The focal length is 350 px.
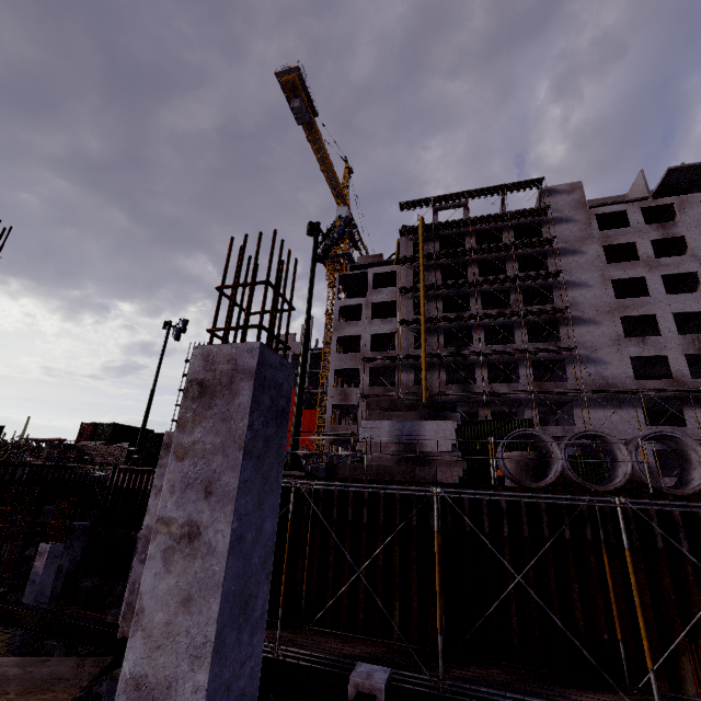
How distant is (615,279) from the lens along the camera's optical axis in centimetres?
3428

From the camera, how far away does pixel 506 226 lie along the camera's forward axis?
130 feet

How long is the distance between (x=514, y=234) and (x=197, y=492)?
46.4 metres

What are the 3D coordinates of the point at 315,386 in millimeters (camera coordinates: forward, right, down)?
(70750, -6964, 7186)

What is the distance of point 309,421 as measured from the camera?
61906mm

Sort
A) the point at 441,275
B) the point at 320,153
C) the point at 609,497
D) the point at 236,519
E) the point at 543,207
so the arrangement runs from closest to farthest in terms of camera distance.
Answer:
the point at 236,519 < the point at 609,497 < the point at 543,207 < the point at 441,275 < the point at 320,153

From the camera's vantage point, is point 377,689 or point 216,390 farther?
point 377,689

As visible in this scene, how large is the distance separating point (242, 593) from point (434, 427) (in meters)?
12.9

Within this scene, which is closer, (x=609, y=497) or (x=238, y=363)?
(x=238, y=363)

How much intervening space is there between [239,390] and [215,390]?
21cm

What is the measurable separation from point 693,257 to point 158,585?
1825 inches

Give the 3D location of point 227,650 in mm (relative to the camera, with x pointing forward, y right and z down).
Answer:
(2090, -735, 1786)

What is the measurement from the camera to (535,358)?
1326 inches

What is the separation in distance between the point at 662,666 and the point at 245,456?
11469 millimetres

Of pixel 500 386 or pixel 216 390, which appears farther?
pixel 500 386

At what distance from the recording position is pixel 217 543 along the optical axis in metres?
2.19

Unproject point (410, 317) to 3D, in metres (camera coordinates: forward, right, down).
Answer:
(39.06, 6.65, -3.72)

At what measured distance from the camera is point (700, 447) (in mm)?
9484

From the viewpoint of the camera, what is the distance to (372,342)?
4334cm

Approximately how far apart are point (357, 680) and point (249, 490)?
573cm

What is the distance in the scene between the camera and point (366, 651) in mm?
8906

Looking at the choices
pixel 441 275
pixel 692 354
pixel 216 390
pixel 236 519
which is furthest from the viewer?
pixel 441 275

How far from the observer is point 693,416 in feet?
93.8
